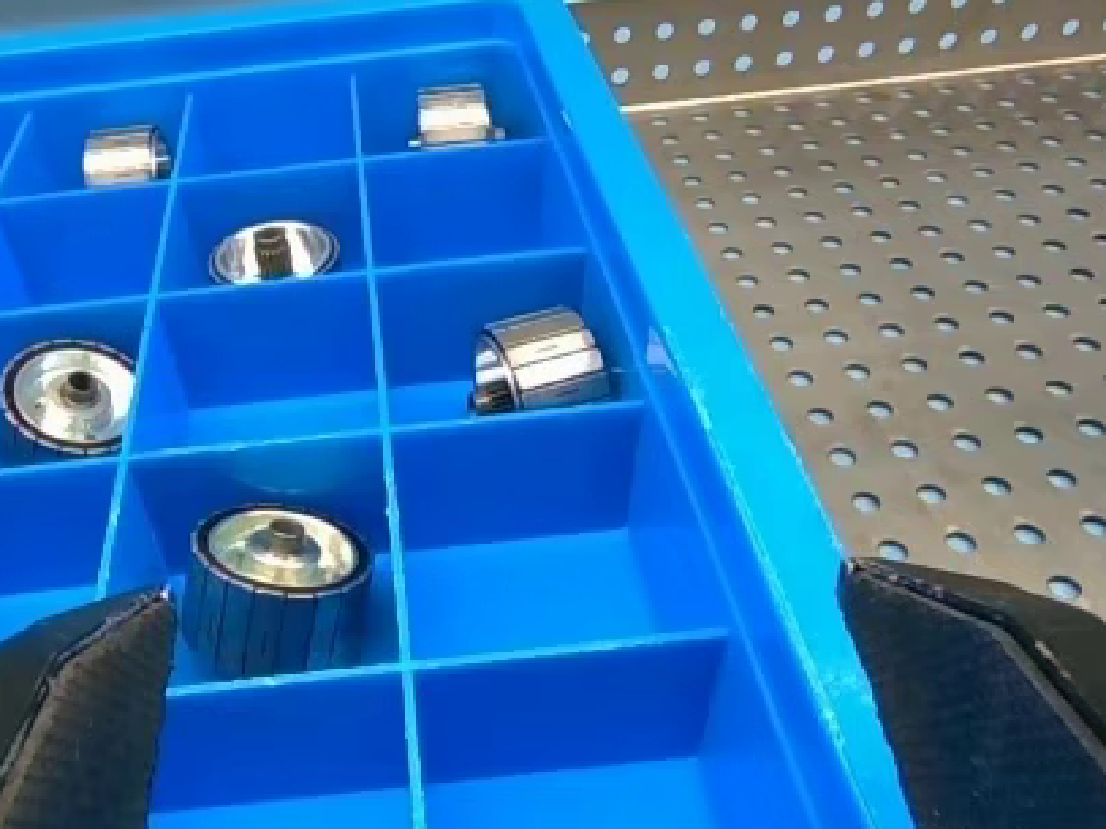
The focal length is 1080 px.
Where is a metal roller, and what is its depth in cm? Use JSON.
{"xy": [275, 599], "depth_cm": 19.7}
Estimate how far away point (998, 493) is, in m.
0.25
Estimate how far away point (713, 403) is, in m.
0.19
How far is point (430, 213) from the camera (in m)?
0.32
